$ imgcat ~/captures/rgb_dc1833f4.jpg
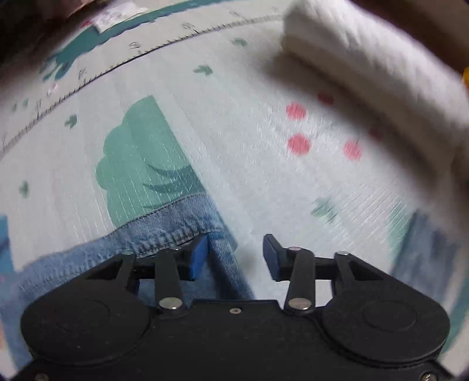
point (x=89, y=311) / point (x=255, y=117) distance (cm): 22.2
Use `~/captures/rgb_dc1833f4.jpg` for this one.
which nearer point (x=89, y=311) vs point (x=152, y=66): point (x=89, y=311)
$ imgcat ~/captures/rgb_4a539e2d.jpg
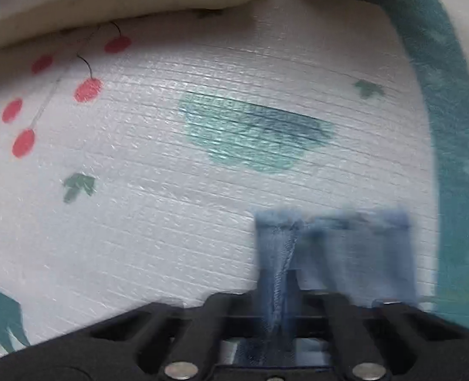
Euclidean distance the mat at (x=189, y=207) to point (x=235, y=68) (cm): 13.2
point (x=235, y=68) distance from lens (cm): 26.6
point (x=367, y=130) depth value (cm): 23.9
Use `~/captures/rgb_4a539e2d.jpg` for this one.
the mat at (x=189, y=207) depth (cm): 21.5
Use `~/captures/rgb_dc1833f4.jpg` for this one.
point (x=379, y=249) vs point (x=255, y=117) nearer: point (x=379, y=249)
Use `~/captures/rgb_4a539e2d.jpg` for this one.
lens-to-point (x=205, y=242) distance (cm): 20.5
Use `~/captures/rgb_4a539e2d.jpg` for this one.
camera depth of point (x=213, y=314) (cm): 8.7
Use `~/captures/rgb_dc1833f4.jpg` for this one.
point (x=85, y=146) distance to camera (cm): 21.8
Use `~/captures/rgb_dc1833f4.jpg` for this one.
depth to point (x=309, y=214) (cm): 18.7
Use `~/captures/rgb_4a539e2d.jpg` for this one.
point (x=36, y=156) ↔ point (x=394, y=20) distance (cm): 39.8
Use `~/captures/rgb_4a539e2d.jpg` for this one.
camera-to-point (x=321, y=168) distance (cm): 22.5
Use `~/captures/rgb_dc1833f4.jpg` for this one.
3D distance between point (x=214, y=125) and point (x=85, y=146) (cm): 16.0
